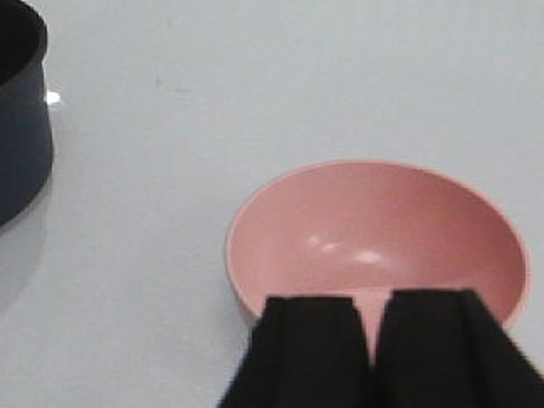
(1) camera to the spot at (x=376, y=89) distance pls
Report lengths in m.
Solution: 0.594 metres or so.
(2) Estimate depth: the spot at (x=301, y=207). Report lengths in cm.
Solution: Looks like 41.6 centimetres.
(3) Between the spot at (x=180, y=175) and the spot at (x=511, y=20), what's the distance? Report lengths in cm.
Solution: Estimated: 34.8 centimetres.
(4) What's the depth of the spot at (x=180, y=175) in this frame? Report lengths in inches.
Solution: That's 20.0 inches.
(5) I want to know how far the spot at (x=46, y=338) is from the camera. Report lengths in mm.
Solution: Approximately 405 millimetres.
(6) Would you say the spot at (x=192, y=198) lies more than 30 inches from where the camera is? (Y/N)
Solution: N
